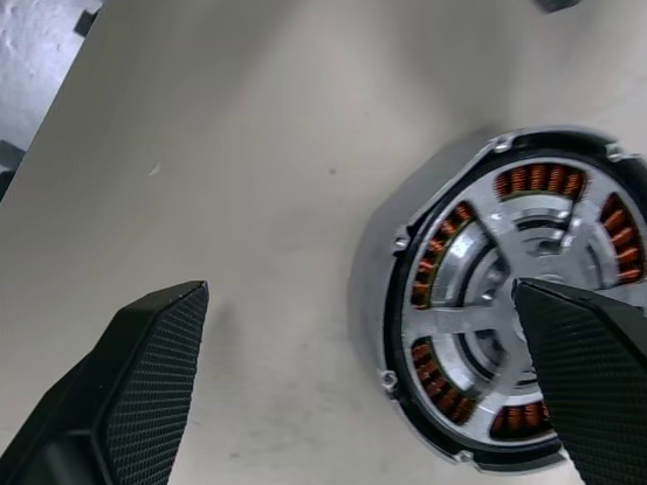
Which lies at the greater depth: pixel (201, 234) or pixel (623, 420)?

Pixel (201, 234).

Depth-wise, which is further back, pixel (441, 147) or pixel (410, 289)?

Pixel (441, 147).

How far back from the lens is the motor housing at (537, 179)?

0.118 meters.

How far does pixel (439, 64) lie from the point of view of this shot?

0.134 meters.

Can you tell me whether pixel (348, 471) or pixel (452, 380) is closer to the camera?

Pixel (452, 380).

